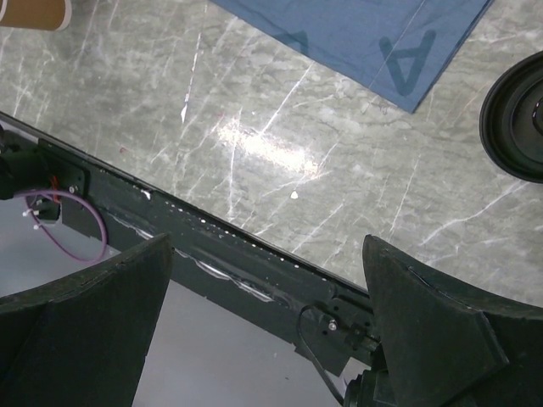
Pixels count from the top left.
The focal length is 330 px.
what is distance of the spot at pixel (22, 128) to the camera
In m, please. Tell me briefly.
Along the camera's viewing axis, the spot at pixel (22, 128) is 0.554 m out.
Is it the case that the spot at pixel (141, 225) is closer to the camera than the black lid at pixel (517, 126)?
No.
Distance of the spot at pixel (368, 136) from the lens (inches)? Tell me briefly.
The z-distance from the camera to the spot at pixel (368, 136) is 13.8 in.
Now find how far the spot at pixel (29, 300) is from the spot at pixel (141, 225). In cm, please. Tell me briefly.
Going straight from the spot at pixel (141, 225) to the spot at pixel (29, 300) covers 45.5 cm.
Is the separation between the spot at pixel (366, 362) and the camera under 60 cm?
Yes.
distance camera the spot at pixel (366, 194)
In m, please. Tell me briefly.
Seen from the camera, the spot at pixel (366, 194) lies at a depth of 0.368 m.
